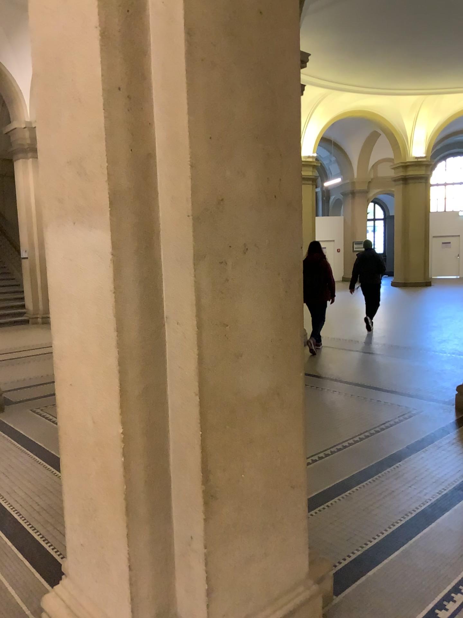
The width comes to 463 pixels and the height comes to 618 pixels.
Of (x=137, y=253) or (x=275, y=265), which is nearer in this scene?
(x=137, y=253)

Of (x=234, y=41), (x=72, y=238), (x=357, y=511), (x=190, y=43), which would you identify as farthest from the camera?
(x=357, y=511)

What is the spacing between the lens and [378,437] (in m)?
4.27

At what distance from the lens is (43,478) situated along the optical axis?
12.1 feet

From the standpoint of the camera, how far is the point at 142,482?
1.77 metres

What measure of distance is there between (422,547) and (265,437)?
1461 millimetres

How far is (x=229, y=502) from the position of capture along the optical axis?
1.80 meters

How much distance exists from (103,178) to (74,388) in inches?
30.9

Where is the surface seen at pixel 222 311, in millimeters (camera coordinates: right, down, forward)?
(-29, 31, 1735)

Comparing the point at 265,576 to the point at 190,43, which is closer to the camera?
the point at 190,43

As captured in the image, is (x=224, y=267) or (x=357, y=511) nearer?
(x=224, y=267)

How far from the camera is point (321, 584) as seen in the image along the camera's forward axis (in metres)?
2.18

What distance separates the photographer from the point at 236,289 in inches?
69.7

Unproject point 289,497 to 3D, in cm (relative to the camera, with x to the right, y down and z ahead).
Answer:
(23, 76, 200)

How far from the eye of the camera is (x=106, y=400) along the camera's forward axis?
1.77 metres

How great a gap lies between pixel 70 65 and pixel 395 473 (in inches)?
128

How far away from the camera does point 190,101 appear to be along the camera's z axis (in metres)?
1.58

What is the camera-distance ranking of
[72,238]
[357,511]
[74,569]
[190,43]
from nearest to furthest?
[190,43] < [72,238] < [74,569] < [357,511]

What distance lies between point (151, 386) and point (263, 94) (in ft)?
3.60

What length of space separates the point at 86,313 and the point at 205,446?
61 centimetres

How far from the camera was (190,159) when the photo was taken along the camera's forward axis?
1.61 meters

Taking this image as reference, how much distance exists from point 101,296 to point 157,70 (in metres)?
0.75

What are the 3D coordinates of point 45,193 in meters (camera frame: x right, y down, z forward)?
(-0.72, -0.43, 2.01)
